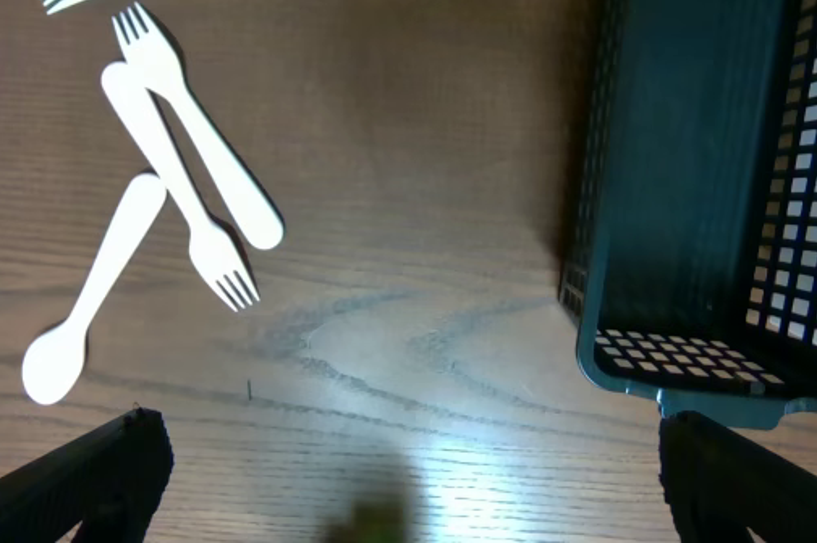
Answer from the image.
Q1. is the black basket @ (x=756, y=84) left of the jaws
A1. No.

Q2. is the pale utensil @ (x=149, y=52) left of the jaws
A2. Yes.

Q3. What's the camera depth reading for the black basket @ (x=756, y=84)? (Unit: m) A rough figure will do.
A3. It's 0.30 meters away.

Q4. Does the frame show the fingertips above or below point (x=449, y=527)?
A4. In the frame, the fingertips are above point (x=449, y=527).

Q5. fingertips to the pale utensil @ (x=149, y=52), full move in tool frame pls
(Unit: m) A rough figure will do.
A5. It's 0.15 meters to the left, 0.04 meters up and 0.25 meters forward in the gripper's frame.

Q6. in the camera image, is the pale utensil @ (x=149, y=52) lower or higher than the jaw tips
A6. The pale utensil @ (x=149, y=52) is higher in the camera image.

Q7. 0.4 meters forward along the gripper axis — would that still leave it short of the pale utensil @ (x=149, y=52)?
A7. No.

